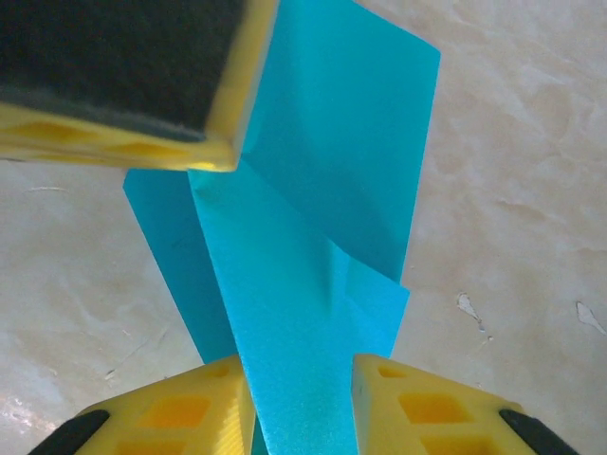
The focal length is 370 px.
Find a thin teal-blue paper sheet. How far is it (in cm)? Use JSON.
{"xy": [340, 73], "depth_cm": 13.4}
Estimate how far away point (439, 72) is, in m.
0.155
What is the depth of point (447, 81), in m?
0.155
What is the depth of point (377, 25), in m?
0.146
